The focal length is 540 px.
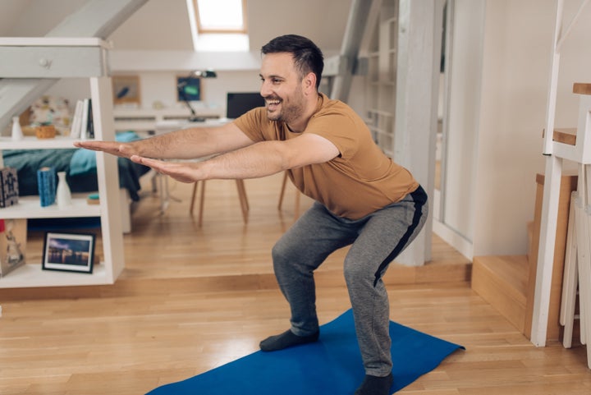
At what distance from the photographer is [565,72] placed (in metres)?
2.87

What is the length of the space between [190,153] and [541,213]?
1.58 metres

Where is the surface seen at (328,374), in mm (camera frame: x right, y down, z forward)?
(137, 727, 2213)

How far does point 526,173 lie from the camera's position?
10.2ft

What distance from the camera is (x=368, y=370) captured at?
6.83ft

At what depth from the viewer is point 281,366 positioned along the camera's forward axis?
7.46 feet

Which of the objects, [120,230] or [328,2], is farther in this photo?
[328,2]

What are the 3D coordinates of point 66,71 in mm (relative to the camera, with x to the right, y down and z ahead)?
(-1181, -651, 2764)

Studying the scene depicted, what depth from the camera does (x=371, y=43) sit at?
648 centimetres

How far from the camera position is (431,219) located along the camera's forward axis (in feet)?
10.5

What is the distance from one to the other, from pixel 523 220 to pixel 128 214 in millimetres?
2734

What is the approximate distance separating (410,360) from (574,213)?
37.1 inches

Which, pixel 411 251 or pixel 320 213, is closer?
pixel 320 213

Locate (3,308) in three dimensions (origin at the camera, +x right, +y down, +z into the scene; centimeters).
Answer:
(-160, 61, 294)

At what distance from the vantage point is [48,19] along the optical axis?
6719 millimetres

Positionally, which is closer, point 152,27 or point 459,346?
point 459,346

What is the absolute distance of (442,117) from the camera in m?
4.02

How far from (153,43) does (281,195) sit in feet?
13.0

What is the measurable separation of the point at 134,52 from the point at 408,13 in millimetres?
5580

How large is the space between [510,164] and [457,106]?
59 cm

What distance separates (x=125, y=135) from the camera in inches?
193

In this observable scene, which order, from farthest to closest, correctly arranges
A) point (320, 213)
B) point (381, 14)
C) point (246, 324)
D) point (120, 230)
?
point (381, 14) > point (120, 230) > point (246, 324) > point (320, 213)

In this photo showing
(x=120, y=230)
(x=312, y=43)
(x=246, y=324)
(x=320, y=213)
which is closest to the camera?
(x=312, y=43)
